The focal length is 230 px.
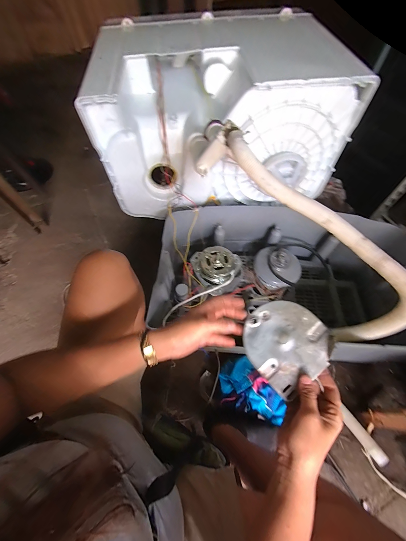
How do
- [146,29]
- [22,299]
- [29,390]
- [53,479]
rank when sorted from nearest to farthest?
[53,479], [29,390], [146,29], [22,299]

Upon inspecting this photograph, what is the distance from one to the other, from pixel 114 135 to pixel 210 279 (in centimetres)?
49.8

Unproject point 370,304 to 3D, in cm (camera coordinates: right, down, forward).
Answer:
(60.0, 12.1, 80.8)

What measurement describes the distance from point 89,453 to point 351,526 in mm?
372

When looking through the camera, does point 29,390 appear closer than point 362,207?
Yes

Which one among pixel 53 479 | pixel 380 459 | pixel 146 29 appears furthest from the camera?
pixel 146 29

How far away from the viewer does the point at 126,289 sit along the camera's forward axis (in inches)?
17.42

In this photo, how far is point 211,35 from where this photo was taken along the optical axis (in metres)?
0.736

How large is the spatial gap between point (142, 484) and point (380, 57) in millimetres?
1421

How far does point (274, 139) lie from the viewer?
63.8cm

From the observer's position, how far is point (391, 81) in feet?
2.734

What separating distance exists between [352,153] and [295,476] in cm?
123.8

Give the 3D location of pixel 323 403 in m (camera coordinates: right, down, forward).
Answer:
(0.175, 0.193, 0.327)

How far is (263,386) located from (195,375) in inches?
8.94

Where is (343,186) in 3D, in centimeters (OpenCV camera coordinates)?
(70.7, -42.1, 113.2)

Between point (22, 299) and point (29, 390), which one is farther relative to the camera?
point (22, 299)

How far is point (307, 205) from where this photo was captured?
1.493 feet

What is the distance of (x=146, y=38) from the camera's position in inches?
30.40

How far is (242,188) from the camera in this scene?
78.3cm

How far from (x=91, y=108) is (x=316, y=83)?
22.19 inches

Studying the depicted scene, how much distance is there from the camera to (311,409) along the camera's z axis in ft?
1.003

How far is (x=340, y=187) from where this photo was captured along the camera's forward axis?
1.134m

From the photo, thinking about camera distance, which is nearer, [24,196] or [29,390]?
[29,390]
